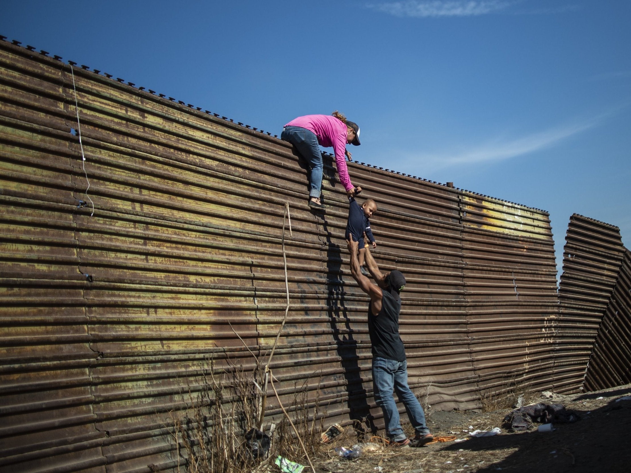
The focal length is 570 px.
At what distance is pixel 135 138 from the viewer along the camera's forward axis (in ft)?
16.6

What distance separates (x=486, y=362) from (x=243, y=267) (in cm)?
503

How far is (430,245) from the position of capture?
848 cm

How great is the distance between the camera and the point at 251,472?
473cm

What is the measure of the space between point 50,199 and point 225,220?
67.2 inches

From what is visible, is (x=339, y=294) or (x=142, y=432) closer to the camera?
(x=142, y=432)

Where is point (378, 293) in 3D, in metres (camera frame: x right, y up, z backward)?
(0.69, -0.61, -6.12)

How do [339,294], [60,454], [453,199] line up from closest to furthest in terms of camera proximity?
[60,454] → [339,294] → [453,199]

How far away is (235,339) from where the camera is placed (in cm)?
539

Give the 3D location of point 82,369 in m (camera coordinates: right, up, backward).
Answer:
(-1.76, -1.00, -4.26)

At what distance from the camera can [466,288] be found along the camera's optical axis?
890 centimetres

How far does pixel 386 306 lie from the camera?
623 cm

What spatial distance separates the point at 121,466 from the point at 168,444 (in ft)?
1.39

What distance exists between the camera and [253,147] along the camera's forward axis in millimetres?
6156

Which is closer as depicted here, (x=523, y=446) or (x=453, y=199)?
(x=523, y=446)

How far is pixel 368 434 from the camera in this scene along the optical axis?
251 inches

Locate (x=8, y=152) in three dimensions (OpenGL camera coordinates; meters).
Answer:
(-2.28, 0.62, -4.18)

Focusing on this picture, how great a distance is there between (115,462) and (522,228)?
847 cm

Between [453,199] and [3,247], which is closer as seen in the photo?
[3,247]

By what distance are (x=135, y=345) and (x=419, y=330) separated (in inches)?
170

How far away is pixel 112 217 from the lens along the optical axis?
4.71m

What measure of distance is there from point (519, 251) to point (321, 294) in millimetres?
5248

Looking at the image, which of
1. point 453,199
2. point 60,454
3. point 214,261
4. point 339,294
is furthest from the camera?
point 453,199
